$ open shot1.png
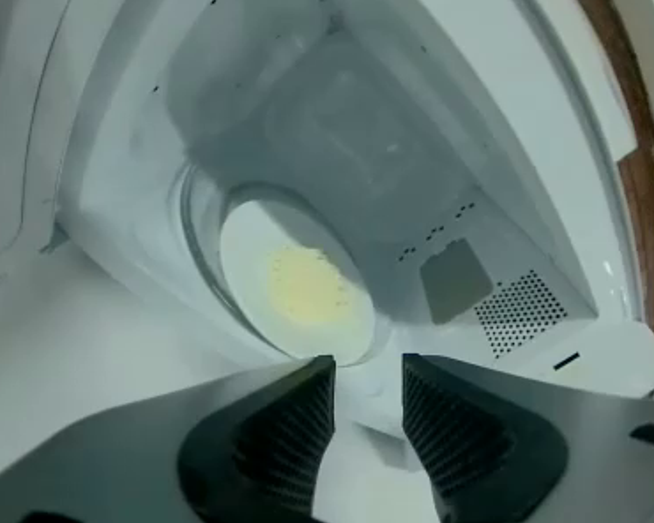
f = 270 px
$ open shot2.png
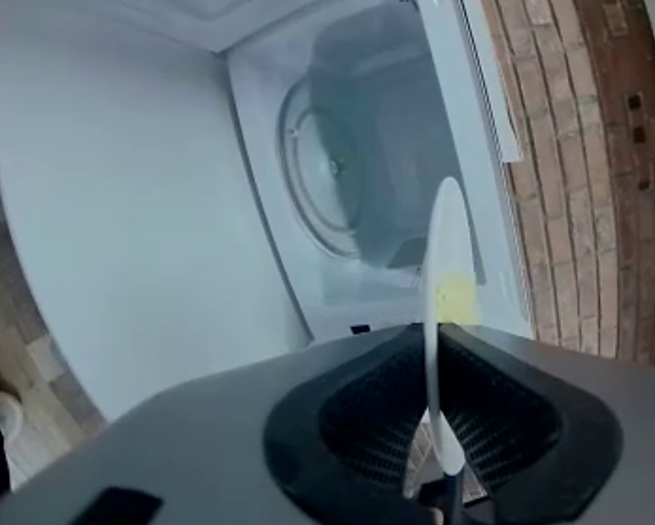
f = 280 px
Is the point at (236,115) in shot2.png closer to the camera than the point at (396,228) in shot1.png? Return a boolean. true
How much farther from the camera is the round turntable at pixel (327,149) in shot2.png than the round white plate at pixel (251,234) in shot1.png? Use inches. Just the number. 6.1
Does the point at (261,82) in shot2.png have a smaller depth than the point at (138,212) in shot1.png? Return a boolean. false
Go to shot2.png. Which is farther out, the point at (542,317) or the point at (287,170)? point at (542,317)
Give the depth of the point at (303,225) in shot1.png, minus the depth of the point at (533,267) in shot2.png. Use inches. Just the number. -11.9
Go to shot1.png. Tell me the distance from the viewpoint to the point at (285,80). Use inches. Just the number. 11.0
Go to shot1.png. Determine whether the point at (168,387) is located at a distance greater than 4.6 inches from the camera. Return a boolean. true
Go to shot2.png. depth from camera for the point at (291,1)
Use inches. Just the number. 7.7
